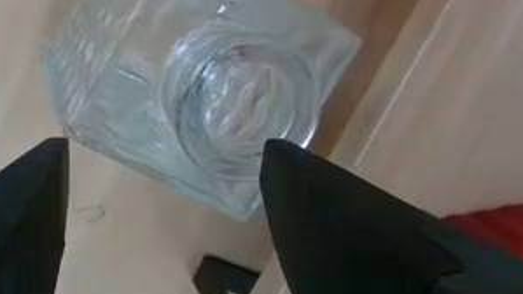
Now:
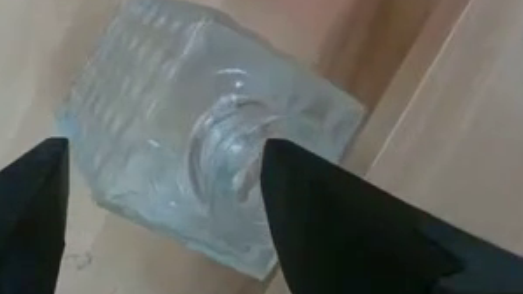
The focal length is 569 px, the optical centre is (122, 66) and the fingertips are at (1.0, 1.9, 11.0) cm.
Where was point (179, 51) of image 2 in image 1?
out of view
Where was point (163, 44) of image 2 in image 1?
out of view
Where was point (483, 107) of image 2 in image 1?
[515, 35]
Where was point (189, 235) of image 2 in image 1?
[173, 174]
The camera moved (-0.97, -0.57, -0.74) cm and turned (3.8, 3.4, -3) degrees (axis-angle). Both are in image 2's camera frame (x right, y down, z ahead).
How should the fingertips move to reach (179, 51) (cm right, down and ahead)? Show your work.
Match in image 1: out of view, so can't triangulate
Depth by eye ≈ 13.9 cm
Right of the camera = (x - centre x) × depth / focal length = (179 - 122) × 13.9 / 569 = 1.4 cm
Down from the camera = (y - centre y) × depth / focal length = (51 - 66) × 13.9 / 569 = -0.4 cm
From the fingertips = (right, down, depth) - fingertips = (1.4, -0.4, 13.9) - (1.0, 1.9, 11.0) = (0.4, -2.3, 2.9) cm
Would closing now pinch that exact spot? no
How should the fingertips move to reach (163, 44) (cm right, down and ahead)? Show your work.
Match in image 1: out of view, so can't triangulate
Depth by eye ≈ 14.5 cm
Right of the camera = (x - centre x) × depth / focal length = (163 - 122) × 14.5 / 569 = 1.0 cm
Down from the camera = (y - centre y) × depth / focal length = (44 - 66) × 14.5 / 569 = -0.6 cm
From the fingertips = (right, down, depth) - fingertips = (1.0, -0.6, 14.5) - (1.0, 1.9, 11.0) = (0.0, -2.5, 3.5) cm
Would closing now pinch that exact spot? no
